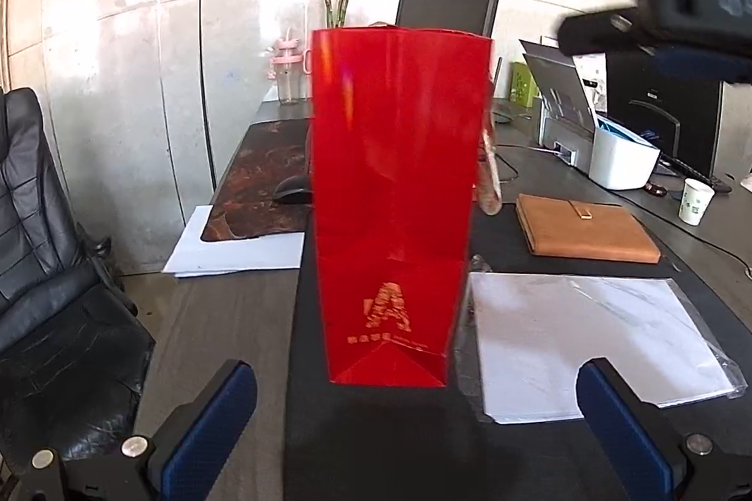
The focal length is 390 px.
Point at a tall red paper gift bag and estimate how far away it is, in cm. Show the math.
Position in the image: (392, 202)
Edge pixels: (312, 205), (471, 209)
Span in the image = √((471 − 312)² + (209 − 205)²) = 159 px
Actual span ≈ 10.0 cm
Depth = focal length × actual span / span in the image = 390 × 10.0 / 159 = 24.5 cm
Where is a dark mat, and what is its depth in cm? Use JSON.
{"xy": [427, 475], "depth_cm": 26.3}
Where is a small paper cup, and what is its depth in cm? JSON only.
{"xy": [696, 201], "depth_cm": 66.3}
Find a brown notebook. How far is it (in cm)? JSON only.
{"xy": [585, 231], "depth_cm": 55.1}
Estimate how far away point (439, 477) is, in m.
0.262
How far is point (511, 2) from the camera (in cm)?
133.4
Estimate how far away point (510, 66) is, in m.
1.493
